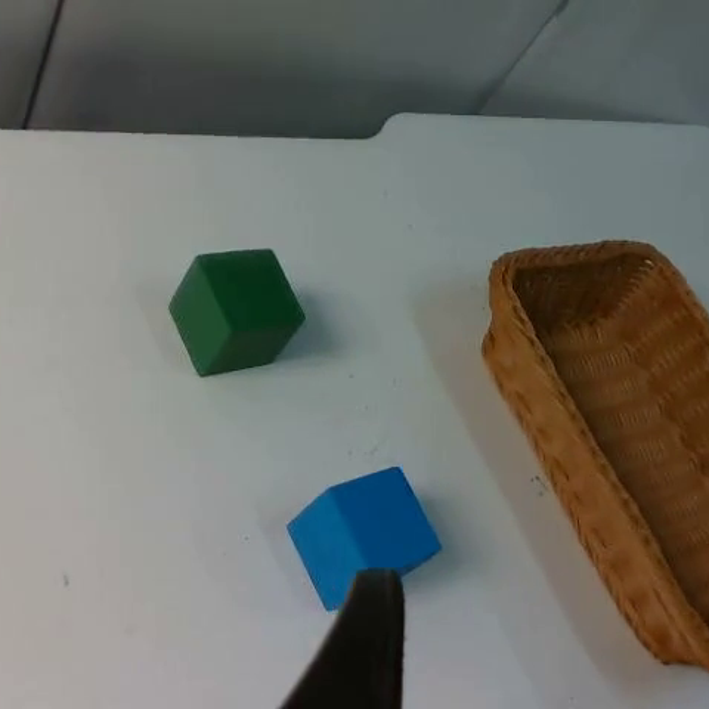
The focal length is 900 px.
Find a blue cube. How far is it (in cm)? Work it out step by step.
Location: (368, 523)
Edges: (304, 563), (418, 504)
Size in the image = √((418 - 304)² + (563 - 504)²) = 128 px
True size ≈ 6.7 cm
Distance = focal length × true size / size in the image = 900 × 6.7 / 128 = 47.1 cm
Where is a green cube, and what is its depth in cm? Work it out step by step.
Location: (237, 310)
Edges: (211, 254), (259, 364)
Size in the image = √((259 - 211)² + (364 - 254)²) = 120 px
True size ≈ 6.9 cm
Distance = focal length × true size / size in the image = 900 × 6.9 / 120 = 51.8 cm
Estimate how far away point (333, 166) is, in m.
0.679
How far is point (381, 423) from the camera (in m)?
0.562
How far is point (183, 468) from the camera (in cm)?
47.8
